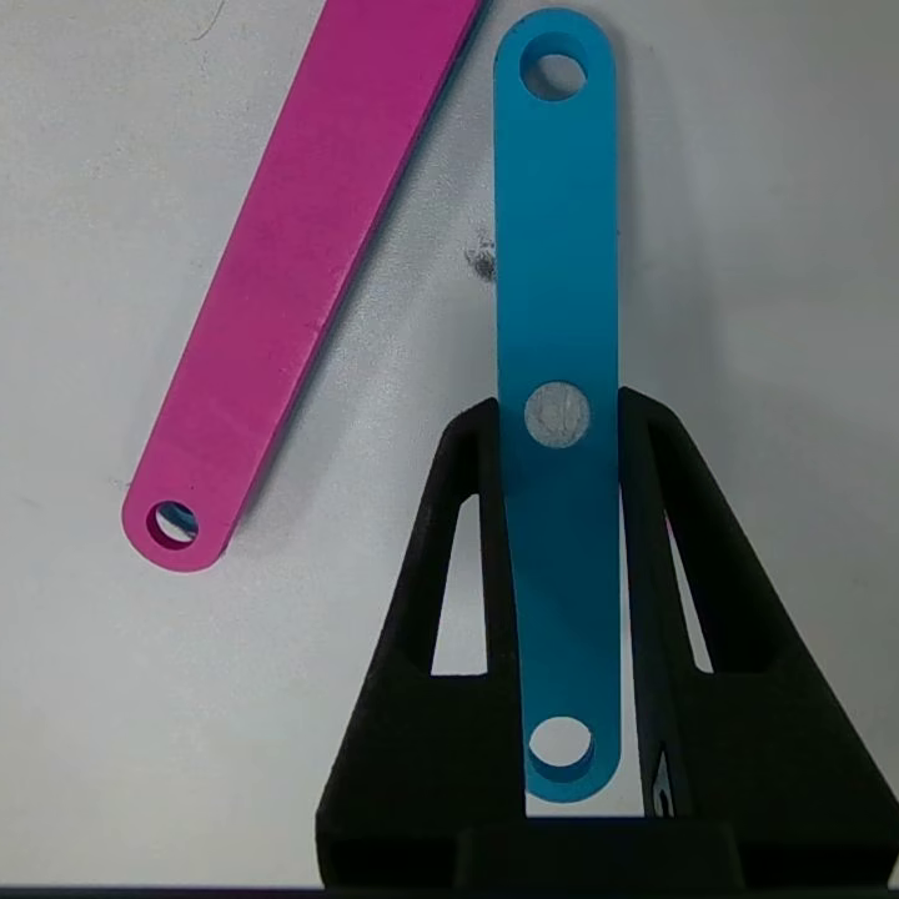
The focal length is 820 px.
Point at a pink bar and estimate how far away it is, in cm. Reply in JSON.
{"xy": [301, 276], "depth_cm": 13.0}
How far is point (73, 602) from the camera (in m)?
0.166
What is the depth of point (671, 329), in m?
0.139
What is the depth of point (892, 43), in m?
0.123
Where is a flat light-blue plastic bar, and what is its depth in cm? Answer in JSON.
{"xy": [557, 250], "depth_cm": 12.2}
